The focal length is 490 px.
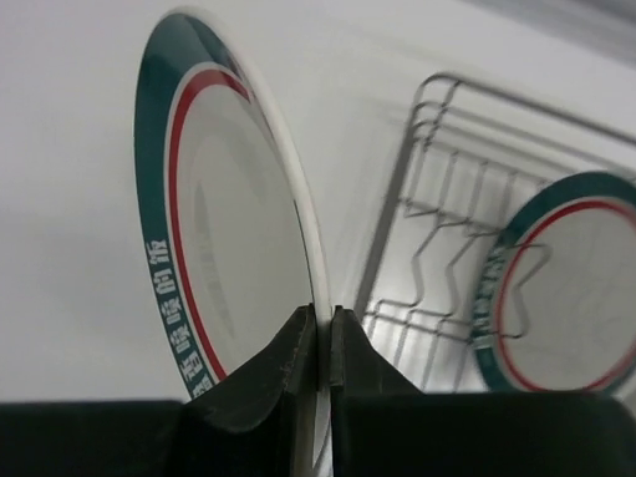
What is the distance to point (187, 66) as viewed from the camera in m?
0.179

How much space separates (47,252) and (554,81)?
0.518 metres

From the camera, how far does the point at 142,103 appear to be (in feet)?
0.694

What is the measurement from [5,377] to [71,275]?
0.104 meters

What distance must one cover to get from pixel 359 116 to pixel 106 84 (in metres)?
0.238

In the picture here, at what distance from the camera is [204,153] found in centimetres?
18.8

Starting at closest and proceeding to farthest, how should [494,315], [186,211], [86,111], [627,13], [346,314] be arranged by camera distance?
[346,314] < [186,211] < [494,315] < [86,111] < [627,13]

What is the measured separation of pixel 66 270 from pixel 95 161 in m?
0.102

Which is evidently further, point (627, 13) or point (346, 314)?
point (627, 13)

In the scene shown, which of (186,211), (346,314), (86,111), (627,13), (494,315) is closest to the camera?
(346,314)

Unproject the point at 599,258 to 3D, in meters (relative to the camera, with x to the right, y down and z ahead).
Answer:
(0.211, 0.015, 0.350)

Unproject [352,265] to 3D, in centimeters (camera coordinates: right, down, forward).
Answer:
(3.4, 2.6, 46.2)

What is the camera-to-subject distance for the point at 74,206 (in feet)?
1.482

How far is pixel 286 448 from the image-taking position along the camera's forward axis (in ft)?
0.235

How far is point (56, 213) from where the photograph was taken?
451 millimetres

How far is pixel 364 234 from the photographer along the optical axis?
18.34 inches

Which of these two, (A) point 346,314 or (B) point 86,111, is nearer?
(A) point 346,314

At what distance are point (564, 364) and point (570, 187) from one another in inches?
5.67

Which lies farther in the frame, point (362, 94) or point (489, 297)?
point (362, 94)

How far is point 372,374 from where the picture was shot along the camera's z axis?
0.088 m

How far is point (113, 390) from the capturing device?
0.439 meters

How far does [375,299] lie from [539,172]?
213mm

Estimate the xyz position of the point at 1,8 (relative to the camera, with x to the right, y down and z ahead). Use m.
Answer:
(-0.291, -0.212, 0.475)
